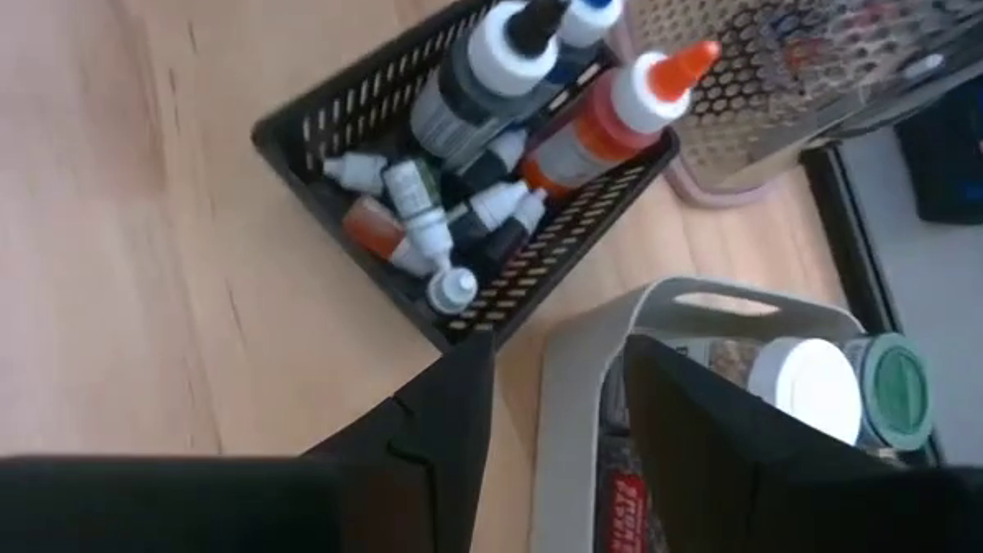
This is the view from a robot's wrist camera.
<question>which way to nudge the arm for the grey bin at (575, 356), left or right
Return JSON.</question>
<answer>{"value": "right"}</answer>
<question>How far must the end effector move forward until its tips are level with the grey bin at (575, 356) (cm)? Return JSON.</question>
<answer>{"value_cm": 10.2}</answer>
